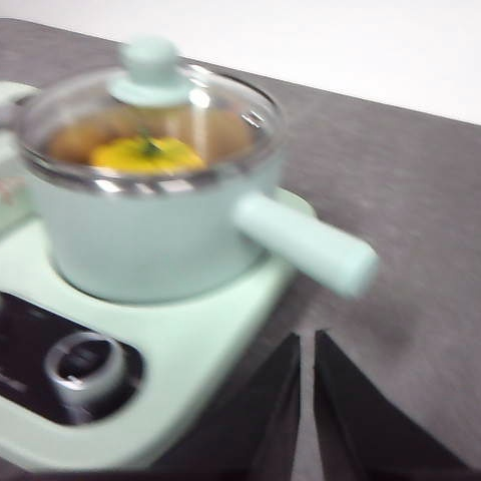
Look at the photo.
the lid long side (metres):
0.148
